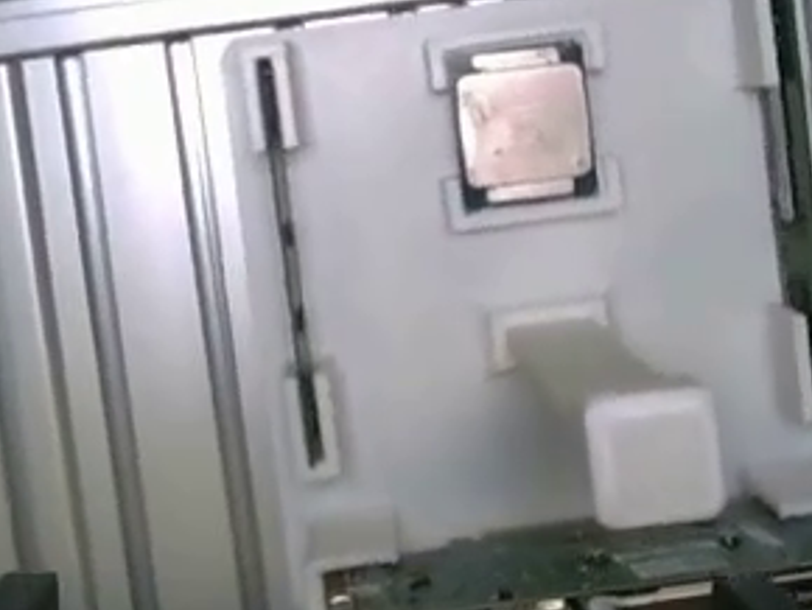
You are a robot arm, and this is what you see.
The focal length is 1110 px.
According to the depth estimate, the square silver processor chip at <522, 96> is 364 mm from the camera.
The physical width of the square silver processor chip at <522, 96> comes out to 43 mm.
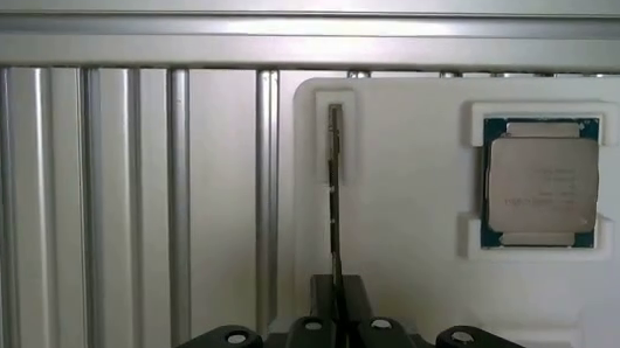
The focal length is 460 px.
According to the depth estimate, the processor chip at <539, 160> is 181 mm from the camera.
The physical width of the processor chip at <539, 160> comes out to 44 mm.
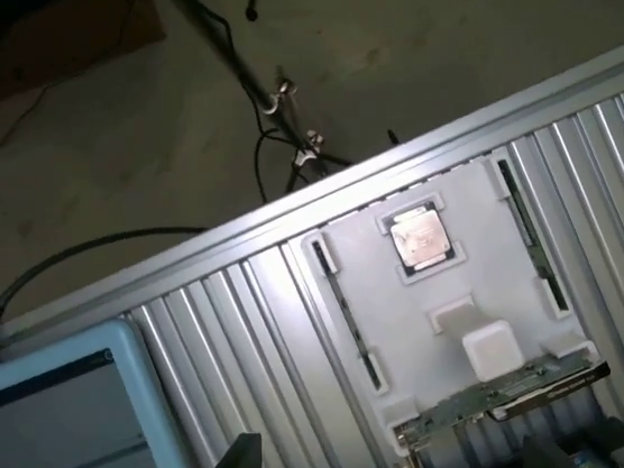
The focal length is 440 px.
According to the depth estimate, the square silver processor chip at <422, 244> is 375 mm from the camera.
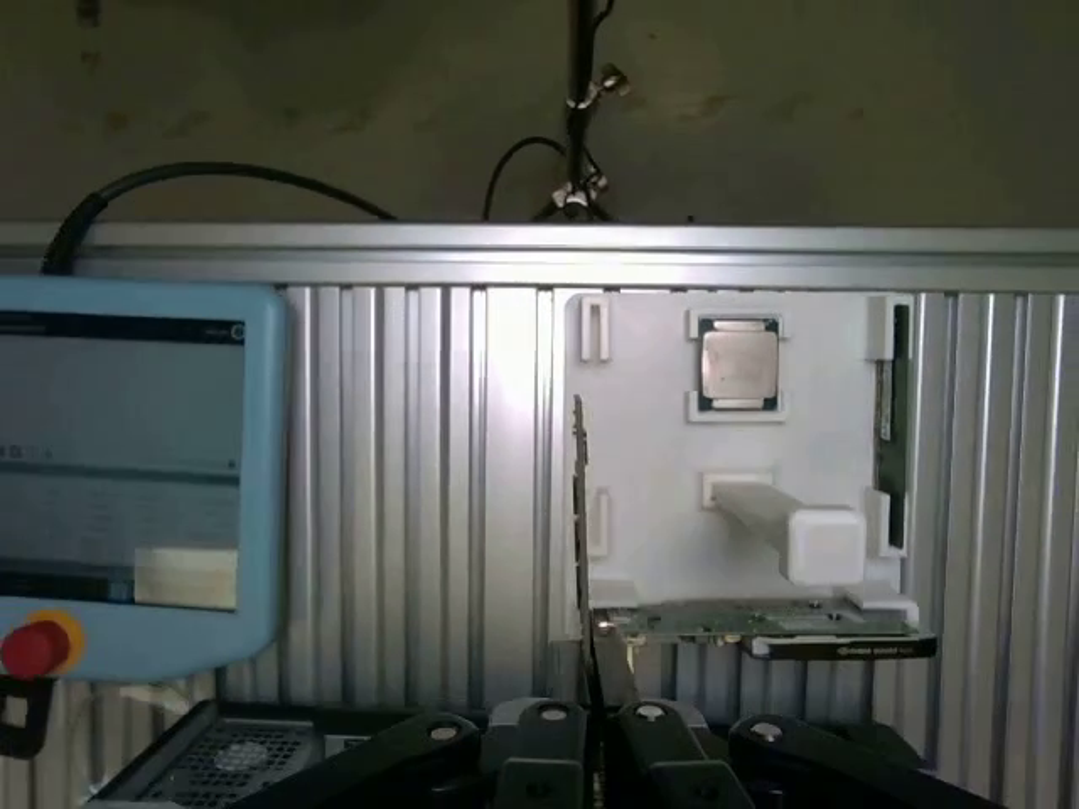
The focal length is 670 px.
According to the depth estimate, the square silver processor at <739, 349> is 374 mm from the camera.
